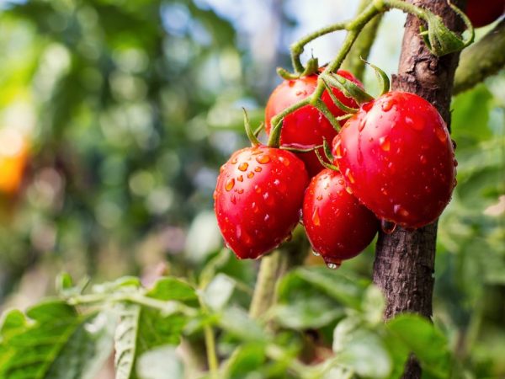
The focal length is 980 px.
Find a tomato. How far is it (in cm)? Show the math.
Location: (398, 159)
Endpoints: (374, 100), (425, 223)
Size in pixels = √((425 - 374)² + (223 - 100)²) = 133 px
Actual size ≈ 5.5 cm
Distance = focal length · actual size / size in pixels = 980 · 5.5 / 133 = 40.5 cm
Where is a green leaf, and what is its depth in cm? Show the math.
Location: (172, 290)
Endpoints: (148, 290), (195, 292)
Size in pixels = √((195 - 148)² + (292 - 290)²) = 47 px
Actual size ≈ 2.2 cm
Distance = focal length · actual size / size in pixels = 980 · 2.2 / 47 = 45.9 cm
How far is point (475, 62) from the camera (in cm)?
52.2
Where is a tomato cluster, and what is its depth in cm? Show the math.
Location: (349, 187)
Endpoints: (215, 209), (450, 141)
Size in pixels = √((450 - 215)² + (209 - 141)²) = 245 px
Actual size ≈ 10.9 cm
Distance = focal length · actual size / size in pixels = 980 · 10.9 / 245 = 43.6 cm
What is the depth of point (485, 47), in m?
0.520
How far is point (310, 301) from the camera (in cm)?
37.6
